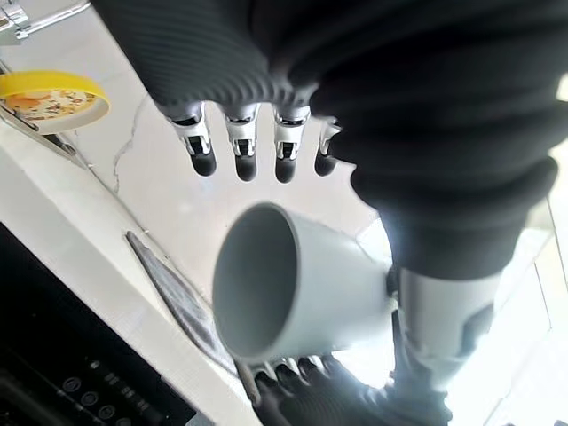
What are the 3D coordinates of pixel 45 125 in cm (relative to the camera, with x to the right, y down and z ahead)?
(-42.5, -17.9, 47.8)

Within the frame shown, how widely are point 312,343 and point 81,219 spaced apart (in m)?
0.296

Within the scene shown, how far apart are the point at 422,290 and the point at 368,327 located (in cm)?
7.9

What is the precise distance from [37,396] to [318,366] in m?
0.321

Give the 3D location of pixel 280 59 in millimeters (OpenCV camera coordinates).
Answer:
(-2, -36, 59)

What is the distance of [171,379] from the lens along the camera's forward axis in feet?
1.016

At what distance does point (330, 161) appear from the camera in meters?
0.181

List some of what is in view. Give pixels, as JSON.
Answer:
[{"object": "cup", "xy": [284, 286]}]

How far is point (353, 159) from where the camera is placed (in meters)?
0.070

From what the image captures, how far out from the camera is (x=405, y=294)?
0.088m

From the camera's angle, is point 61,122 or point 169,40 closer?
point 169,40

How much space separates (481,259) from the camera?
0.067 metres

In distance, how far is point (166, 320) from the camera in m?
0.311

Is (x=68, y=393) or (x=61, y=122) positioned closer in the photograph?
(x=68, y=393)

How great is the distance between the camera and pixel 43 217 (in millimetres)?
249

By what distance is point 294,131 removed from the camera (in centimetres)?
13.2

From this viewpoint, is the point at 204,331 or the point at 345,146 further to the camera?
the point at 204,331

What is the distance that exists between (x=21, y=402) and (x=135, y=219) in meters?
0.569
